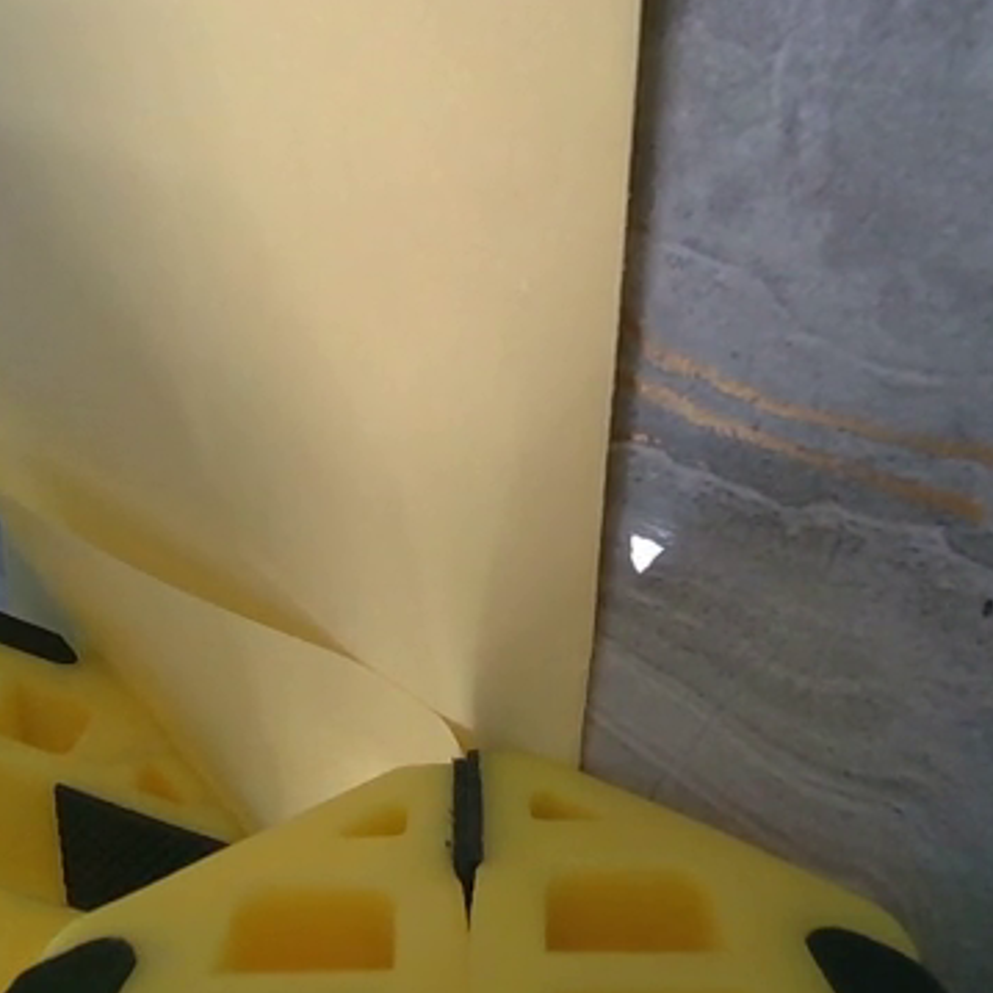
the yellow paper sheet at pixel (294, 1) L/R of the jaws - left
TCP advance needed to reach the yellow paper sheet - 2.3 centimetres
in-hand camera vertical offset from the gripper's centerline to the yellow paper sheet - up: 6.4 centimetres
